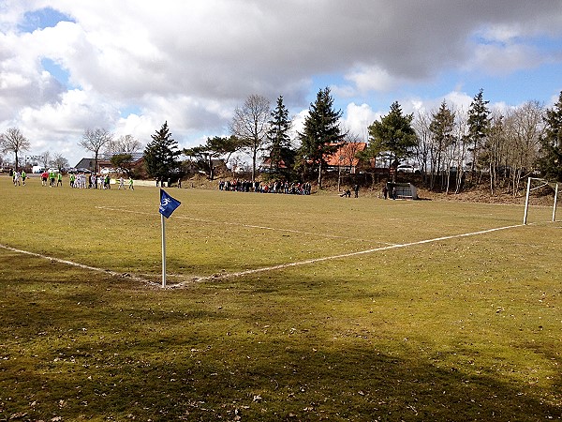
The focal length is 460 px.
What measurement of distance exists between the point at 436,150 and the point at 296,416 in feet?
247

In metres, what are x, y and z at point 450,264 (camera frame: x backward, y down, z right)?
(-12.27, 1.43, 4.48)

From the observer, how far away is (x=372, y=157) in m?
70.1

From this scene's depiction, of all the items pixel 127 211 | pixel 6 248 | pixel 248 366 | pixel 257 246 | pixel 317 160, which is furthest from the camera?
pixel 317 160

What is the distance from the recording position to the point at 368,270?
11.2 metres

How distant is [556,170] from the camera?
5722 cm

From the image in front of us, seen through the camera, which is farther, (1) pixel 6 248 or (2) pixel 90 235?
(2) pixel 90 235

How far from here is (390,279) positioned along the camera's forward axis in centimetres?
1020

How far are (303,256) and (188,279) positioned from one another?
4229mm

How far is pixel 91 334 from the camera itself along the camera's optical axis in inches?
233

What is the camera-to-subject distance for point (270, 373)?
4922mm

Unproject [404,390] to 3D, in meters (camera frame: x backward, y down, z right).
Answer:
(-4.64, 1.80, 1.23)

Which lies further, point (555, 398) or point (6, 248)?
point (6, 248)

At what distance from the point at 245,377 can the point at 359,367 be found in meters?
1.30

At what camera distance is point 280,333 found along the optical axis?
247 inches

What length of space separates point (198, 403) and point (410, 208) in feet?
122

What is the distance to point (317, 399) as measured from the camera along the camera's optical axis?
437 cm

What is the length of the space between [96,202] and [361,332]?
2788 centimetres

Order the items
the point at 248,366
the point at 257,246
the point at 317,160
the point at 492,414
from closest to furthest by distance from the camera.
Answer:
the point at 492,414, the point at 248,366, the point at 257,246, the point at 317,160

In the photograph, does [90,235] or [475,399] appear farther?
[90,235]

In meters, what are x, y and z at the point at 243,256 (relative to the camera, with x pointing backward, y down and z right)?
(-12.42, 1.22, -1.02)

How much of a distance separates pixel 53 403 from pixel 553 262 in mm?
13380

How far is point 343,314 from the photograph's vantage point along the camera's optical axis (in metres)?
7.34
